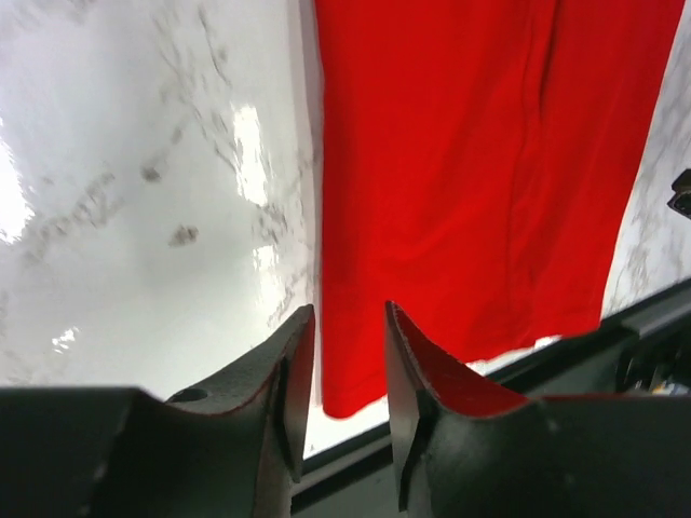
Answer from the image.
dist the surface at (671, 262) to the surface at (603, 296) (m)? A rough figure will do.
0.12 m

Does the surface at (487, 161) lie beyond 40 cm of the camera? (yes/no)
no

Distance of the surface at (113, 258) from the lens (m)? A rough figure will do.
0.15 m

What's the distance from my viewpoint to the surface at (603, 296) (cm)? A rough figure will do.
31 cm

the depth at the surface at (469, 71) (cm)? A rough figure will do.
19 cm

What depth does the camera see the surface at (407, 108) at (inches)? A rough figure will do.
7 in

